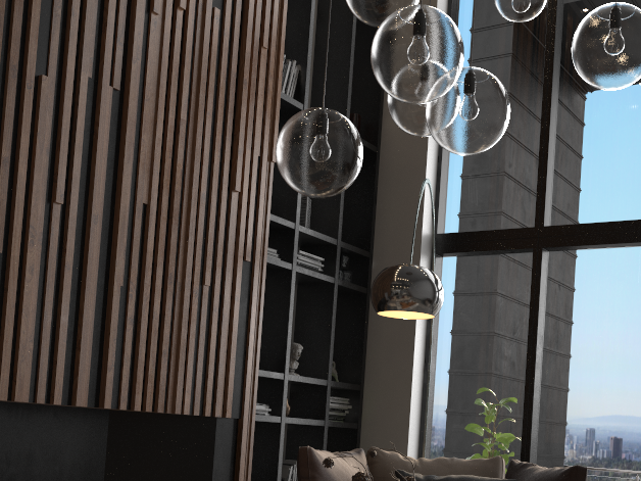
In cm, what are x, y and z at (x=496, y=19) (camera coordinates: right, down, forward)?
(134, -164, 710)

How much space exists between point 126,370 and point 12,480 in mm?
814

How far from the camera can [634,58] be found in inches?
102

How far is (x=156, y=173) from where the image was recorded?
492cm

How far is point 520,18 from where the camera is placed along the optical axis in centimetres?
289

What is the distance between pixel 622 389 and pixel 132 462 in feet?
10.6

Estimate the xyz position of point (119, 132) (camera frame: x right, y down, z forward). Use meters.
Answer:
(-1.02, -0.53, 4.77)

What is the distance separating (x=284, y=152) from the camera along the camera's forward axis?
2443 millimetres

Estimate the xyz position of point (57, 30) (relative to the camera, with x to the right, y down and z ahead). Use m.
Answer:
(-1.23, -0.96, 4.50)

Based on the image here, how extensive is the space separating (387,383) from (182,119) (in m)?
2.61

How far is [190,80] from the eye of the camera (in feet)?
17.2

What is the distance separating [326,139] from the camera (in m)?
2.40

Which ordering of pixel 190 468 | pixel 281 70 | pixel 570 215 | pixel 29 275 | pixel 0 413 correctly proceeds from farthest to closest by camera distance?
pixel 570 215 → pixel 281 70 → pixel 190 468 → pixel 0 413 → pixel 29 275

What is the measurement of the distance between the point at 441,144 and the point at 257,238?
308 centimetres

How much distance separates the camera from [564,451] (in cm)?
600

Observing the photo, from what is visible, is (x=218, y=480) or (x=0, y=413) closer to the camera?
(x=0, y=413)

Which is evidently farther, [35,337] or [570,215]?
[570,215]

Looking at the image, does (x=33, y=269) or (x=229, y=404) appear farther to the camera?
(x=229, y=404)

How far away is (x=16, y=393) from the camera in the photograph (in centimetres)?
408

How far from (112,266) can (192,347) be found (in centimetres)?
71

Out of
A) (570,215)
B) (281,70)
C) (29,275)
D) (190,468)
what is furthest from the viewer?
(570,215)

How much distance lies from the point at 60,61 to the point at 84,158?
0.45m

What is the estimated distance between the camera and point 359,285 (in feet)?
22.7
